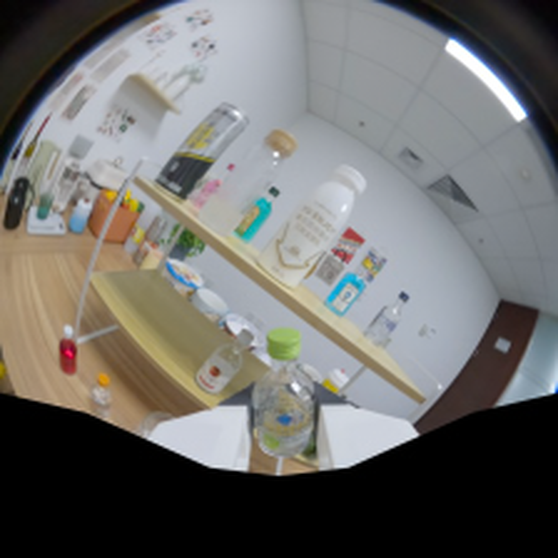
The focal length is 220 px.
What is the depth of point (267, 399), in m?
0.098
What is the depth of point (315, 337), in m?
2.072
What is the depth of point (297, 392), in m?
0.099
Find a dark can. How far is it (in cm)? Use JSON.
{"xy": [200, 153], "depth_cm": 21.7}
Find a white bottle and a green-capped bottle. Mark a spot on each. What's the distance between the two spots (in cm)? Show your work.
White bottle: at (315, 225), depth ≈ 20.6 cm
Green-capped bottle: at (285, 404), depth ≈ 9.5 cm
Offset across the image ≈ 11.9 cm
Depth offset = 20.6 − 9.5 = 11.1 cm
Straight-line distance = √(offset across the image² + depth offset²) = √(11.9² + 11.1²) = 16.3 cm
